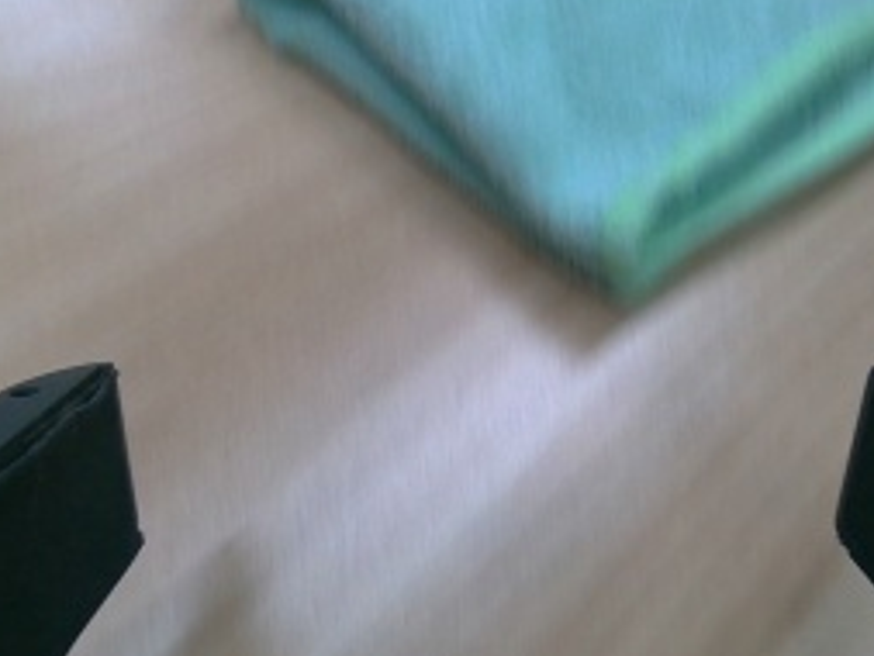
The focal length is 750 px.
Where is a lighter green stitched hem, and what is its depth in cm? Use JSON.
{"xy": [665, 219], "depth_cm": 14.5}
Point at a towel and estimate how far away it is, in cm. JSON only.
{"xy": [633, 112], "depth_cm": 16.2}
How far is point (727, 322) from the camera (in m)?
0.144
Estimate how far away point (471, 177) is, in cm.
15.5
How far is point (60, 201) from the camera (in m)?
0.151
